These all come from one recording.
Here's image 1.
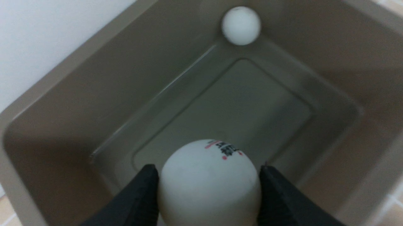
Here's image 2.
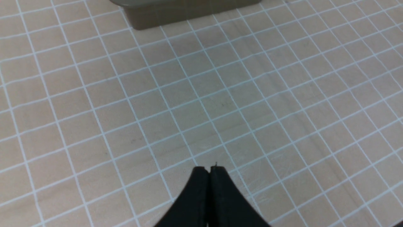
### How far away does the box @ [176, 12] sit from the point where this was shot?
~436 mm

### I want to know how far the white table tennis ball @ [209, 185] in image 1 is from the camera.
~95 mm

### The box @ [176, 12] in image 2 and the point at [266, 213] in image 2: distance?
~317 mm

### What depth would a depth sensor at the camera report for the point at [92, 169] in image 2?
~355 mm

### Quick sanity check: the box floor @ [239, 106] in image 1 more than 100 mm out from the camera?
Yes

